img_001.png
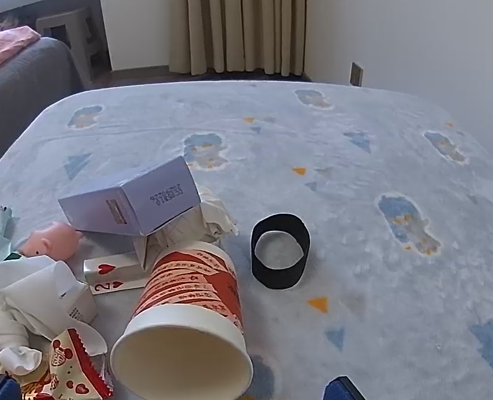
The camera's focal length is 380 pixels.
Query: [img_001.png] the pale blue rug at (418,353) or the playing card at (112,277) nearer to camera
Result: It looks like the pale blue rug is nearer.
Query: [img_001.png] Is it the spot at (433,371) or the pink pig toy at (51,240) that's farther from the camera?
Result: The pink pig toy at (51,240) is the farther one.
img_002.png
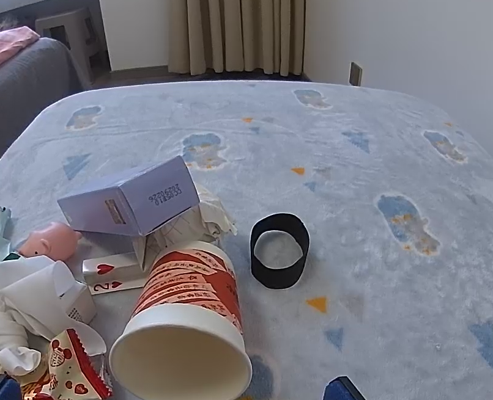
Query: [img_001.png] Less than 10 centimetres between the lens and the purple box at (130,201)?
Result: Nope
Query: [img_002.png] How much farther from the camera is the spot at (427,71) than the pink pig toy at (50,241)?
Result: The spot at (427,71) is 59.3 centimetres farther back.
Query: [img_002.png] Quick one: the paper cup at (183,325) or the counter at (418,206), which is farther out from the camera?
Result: The counter, it's more distant.
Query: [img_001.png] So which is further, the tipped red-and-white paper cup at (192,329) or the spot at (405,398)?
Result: The spot at (405,398), I'd say.
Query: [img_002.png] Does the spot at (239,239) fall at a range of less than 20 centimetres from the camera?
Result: Nope
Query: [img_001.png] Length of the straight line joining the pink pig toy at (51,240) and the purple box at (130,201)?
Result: Somewhere around 10.8 centimetres.
